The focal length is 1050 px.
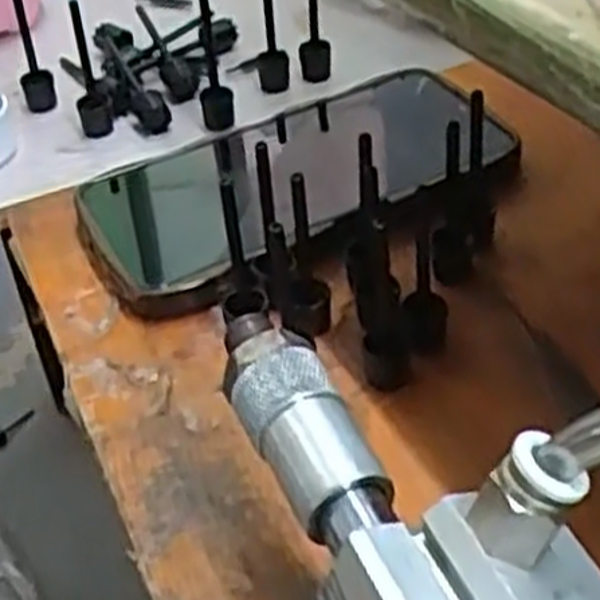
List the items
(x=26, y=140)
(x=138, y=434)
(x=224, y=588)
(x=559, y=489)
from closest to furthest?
(x=559, y=489), (x=224, y=588), (x=138, y=434), (x=26, y=140)

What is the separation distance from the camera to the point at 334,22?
0.488m

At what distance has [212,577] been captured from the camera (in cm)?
29.8

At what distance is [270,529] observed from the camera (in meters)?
0.313

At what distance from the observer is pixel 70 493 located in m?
1.228

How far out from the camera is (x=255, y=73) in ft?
1.603

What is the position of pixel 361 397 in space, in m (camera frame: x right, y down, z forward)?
(0.020, 0.031, 0.341)

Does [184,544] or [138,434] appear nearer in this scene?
[184,544]

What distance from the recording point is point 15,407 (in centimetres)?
129.2

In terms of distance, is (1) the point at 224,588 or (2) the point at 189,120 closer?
(1) the point at 224,588

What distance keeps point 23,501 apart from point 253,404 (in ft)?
3.412

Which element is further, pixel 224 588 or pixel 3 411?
pixel 3 411

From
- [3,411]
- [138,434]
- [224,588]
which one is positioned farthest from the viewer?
[3,411]

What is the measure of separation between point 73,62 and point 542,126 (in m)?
0.226

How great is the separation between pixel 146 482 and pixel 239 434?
0.031 m

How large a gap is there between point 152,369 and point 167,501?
0.052 metres

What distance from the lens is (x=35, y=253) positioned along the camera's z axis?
0.407 m

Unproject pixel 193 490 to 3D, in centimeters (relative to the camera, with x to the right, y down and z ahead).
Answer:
(-3.1, 5.5, 31.8)

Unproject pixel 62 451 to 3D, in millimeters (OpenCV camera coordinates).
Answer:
(-274, 173, 1246)

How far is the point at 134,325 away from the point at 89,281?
0.102 feet

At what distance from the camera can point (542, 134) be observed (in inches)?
17.05

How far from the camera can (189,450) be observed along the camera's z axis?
331 mm

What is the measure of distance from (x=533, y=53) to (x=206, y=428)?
165 mm
